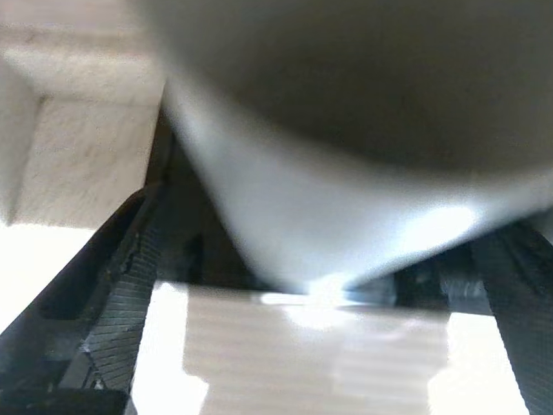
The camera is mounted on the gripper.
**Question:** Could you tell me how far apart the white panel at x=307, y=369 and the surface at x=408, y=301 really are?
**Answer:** Roughly 5.2 cm in a straight line.

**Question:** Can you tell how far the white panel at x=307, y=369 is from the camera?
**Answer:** I'd say 17.1 cm.

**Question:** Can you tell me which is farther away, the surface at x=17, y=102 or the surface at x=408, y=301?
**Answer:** The surface at x=17, y=102 is the farther one.

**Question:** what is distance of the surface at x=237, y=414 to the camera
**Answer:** It's 17.3 cm away.

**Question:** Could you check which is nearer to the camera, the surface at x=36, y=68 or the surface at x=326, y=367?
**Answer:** The surface at x=326, y=367 is nearer the lens.

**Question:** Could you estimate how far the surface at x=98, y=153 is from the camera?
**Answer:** The camera is 21.6 cm from the surface at x=98, y=153.

